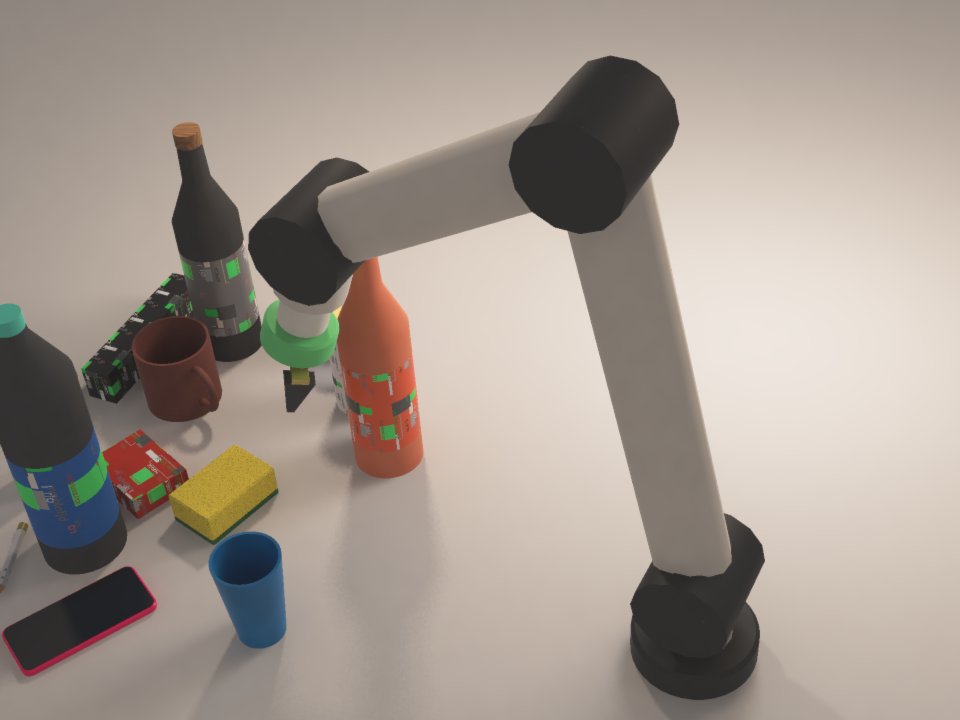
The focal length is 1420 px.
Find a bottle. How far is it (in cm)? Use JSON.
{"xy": [379, 377], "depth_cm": 144.3}
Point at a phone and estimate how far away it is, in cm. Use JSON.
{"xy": [78, 620], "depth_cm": 140.2}
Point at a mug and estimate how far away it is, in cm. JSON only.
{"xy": [181, 380], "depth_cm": 158.6}
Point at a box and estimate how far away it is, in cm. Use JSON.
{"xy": [142, 473], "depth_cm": 152.6}
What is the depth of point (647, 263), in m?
1.05
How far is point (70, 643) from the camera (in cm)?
138.1
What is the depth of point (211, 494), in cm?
148.1
